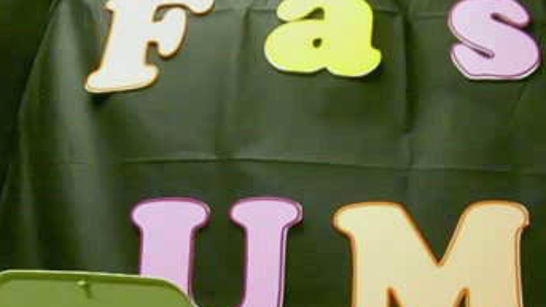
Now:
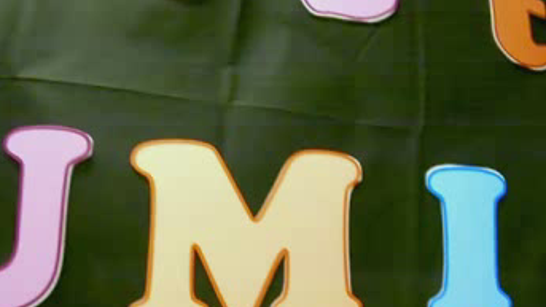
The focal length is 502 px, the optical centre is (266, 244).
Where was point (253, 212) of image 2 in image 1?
[437, 258]
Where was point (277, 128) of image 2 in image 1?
[452, 184]
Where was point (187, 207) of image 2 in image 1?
[381, 258]
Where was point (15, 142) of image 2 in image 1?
[238, 212]
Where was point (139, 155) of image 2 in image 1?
[340, 217]
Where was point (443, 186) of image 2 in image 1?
out of view
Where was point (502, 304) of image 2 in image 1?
out of view
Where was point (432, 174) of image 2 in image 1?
out of view
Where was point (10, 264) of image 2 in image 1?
out of view
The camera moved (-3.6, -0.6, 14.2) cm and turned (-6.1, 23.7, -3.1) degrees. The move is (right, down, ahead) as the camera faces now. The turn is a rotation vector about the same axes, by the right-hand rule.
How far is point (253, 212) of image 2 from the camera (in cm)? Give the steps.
Same point in image 1: (437, 258)
Lens distortion: too large to triangulate
Depth ≈ 69.6 cm
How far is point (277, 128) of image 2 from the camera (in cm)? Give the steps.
Same point in image 1: (452, 184)
Lens distortion: too large to triangulate
Depth ≈ 70.8 cm
